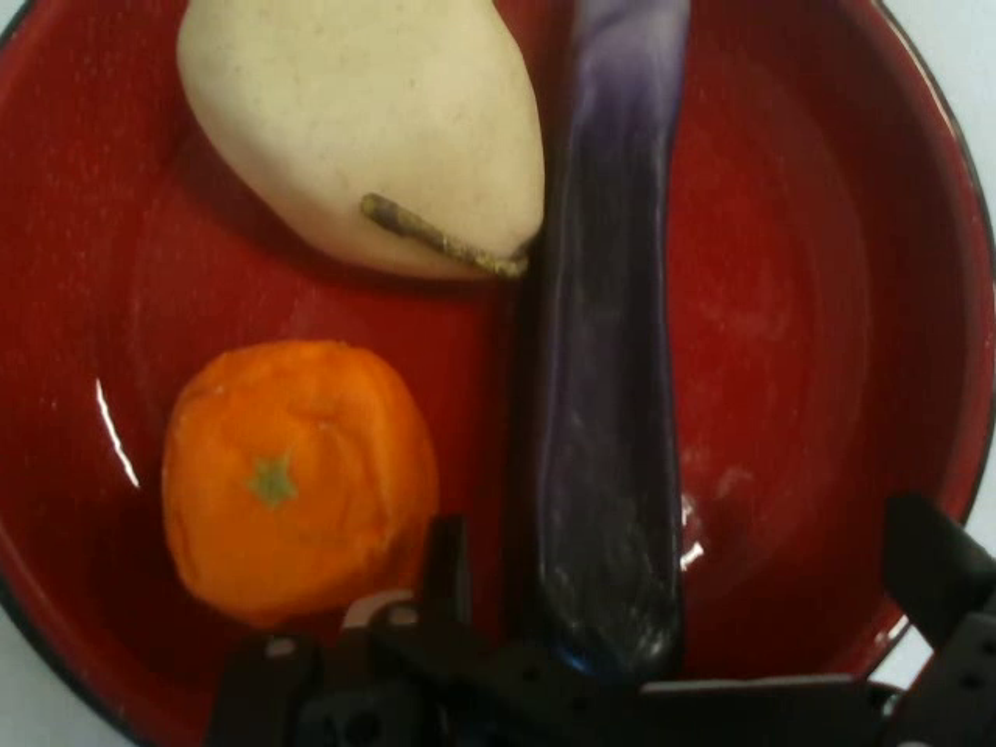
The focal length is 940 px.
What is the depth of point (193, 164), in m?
0.246
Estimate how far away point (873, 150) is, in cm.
24.7
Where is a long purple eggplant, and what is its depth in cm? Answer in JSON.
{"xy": [607, 494], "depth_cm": 20.3}
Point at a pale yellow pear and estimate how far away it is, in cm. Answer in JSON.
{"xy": [333, 101], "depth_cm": 19.3}
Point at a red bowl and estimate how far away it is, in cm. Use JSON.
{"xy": [831, 265], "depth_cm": 25.4}
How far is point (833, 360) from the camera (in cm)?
25.0
